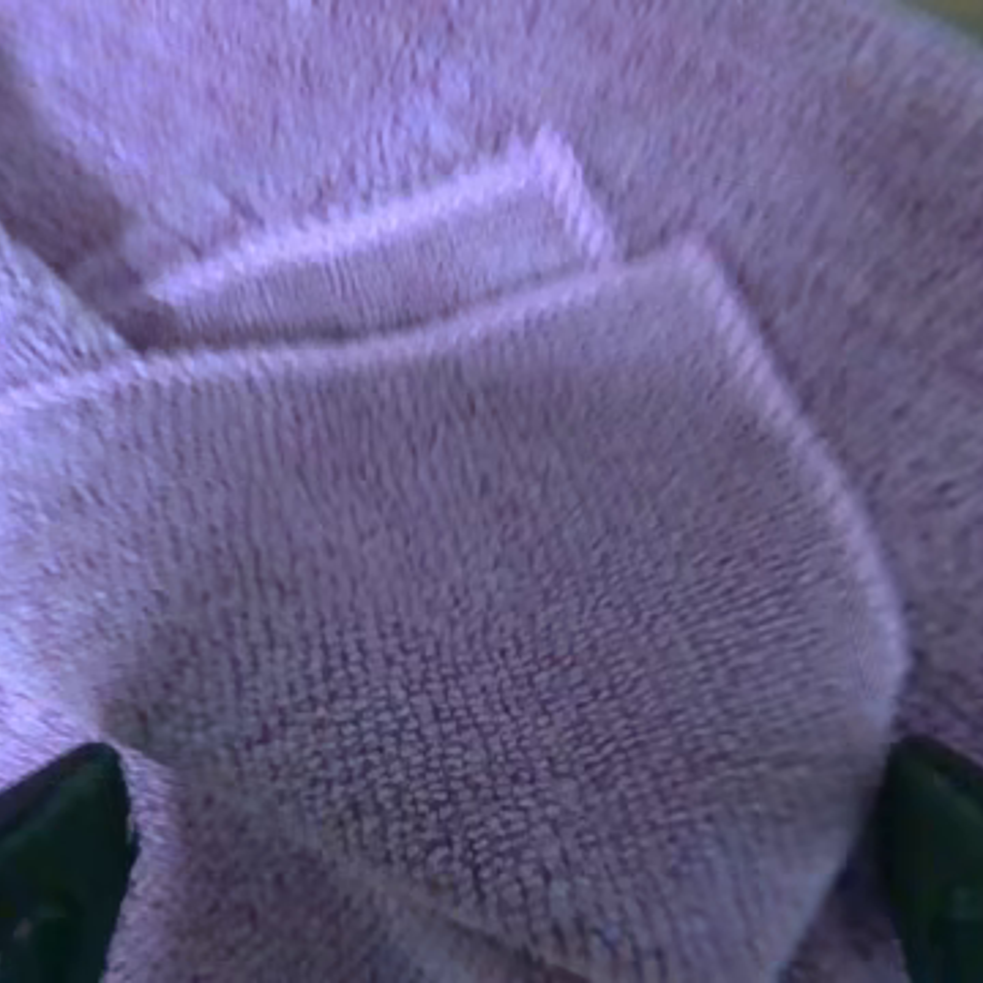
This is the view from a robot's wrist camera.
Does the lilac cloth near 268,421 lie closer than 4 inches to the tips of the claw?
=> Yes
